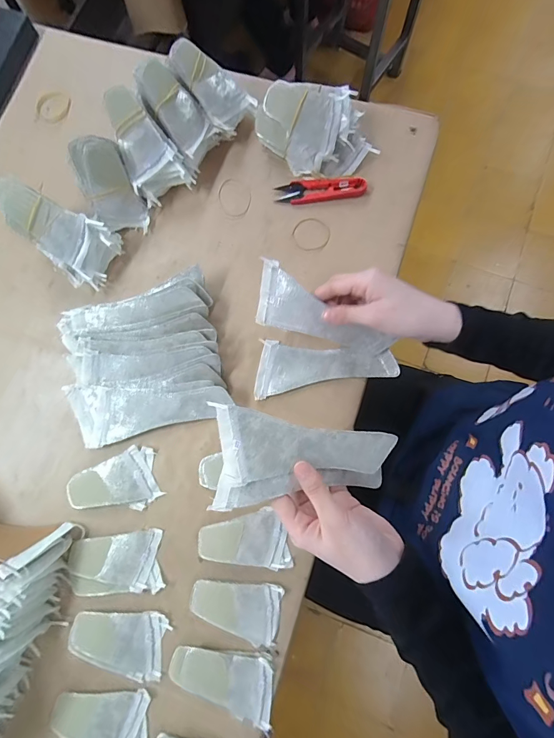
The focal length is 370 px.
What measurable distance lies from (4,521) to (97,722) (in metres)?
0.22

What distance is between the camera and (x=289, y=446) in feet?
1.06

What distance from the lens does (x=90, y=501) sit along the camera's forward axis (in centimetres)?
40.4

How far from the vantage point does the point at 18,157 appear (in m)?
0.51

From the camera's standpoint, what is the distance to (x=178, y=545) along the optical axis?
40.2 cm

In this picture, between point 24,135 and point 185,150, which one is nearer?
point 185,150

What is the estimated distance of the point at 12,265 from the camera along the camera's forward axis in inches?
18.71

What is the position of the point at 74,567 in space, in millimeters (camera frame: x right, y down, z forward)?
(-217, 213, 396)

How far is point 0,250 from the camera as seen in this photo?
480 millimetres

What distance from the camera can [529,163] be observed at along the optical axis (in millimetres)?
1275

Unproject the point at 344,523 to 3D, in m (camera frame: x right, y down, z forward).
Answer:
(0.055, 0.126, 0.302)

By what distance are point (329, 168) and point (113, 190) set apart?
26.5 centimetres

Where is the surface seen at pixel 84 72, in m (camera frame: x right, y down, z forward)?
(-0.272, -0.418, 0.522)

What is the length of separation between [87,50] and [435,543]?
764 mm

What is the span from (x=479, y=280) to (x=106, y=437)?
1220mm

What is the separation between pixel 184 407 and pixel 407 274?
1.02 metres

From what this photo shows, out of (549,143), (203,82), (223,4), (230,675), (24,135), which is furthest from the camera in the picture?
(549,143)

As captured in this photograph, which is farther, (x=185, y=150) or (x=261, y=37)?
(x=261, y=37)

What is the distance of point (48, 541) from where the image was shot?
1.256 feet

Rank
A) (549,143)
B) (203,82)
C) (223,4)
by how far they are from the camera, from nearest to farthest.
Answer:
(203,82) < (223,4) < (549,143)

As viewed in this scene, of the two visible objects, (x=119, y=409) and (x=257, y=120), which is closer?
(x=119, y=409)

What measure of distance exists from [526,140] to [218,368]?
146.8cm

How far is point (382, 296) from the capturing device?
1.163 ft
